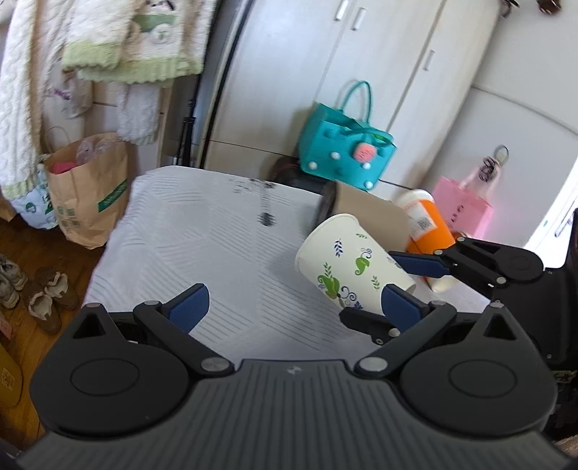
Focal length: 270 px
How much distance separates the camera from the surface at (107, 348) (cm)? 5.6 centimeters
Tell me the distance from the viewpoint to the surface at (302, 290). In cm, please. 24.5 centimeters
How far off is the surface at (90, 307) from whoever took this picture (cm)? 7.7 centimeters
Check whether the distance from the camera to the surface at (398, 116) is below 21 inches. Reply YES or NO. NO
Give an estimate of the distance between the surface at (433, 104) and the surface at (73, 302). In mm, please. 1608 millimeters
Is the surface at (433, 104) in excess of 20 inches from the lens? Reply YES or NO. YES
